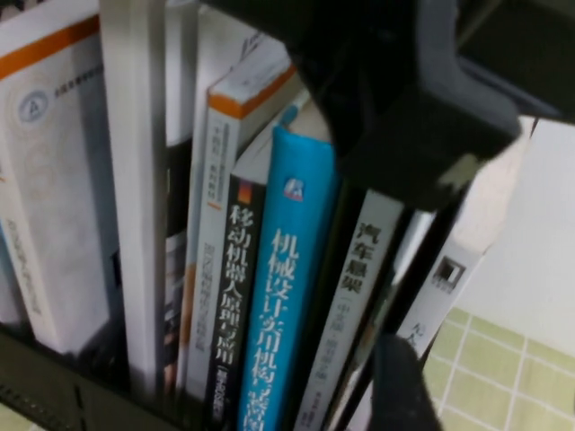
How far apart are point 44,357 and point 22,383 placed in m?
0.057

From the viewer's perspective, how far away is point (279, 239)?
18.3 centimetres

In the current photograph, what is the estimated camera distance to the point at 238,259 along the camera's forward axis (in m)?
0.212

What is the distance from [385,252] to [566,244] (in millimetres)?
275

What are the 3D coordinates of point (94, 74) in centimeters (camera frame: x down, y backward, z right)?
(-6.2, -22.6, -7.7)

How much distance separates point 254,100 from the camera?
0.618ft

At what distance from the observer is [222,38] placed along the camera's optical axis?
0.181 meters

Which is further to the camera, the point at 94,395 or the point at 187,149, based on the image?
the point at 94,395

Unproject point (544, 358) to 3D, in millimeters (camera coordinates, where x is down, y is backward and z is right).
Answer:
(113, -454, 219)

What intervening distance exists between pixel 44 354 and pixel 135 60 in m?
0.174

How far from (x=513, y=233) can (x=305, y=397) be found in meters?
0.237

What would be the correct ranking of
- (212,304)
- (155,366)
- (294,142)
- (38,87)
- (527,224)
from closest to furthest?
(294,142) → (38,87) → (212,304) → (155,366) → (527,224)

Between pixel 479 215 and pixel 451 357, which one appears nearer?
pixel 479 215

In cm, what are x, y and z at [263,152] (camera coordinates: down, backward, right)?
(-2.5, -19.1, -0.6)

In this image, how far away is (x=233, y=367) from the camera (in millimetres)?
259

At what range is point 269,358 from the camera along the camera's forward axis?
0.229 metres

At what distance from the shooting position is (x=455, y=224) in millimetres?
177

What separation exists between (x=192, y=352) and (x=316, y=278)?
112mm

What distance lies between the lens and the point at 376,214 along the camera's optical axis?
18.0 centimetres

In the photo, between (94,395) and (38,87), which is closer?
(38,87)

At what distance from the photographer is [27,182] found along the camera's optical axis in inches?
8.59

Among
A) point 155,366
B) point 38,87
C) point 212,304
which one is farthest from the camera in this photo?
point 155,366

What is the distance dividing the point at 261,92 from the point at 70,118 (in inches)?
3.42
